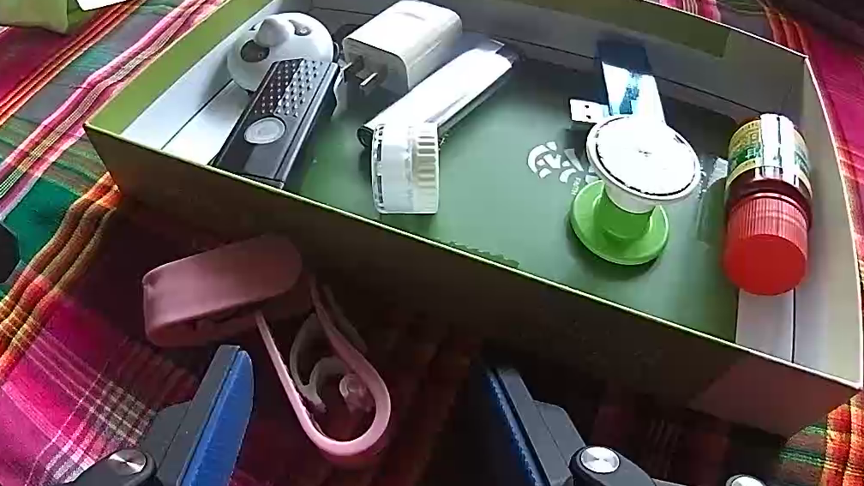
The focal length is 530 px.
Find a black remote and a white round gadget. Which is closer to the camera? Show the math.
Black remote: pixel (296, 94), depth ≈ 17.6 cm
White round gadget: pixel (281, 37), depth ≈ 20.6 cm
Compare the depths: 17.6 < 20.6
Closer: black remote
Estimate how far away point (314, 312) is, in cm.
13.3
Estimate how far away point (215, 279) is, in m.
0.135
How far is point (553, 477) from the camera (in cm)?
7.1
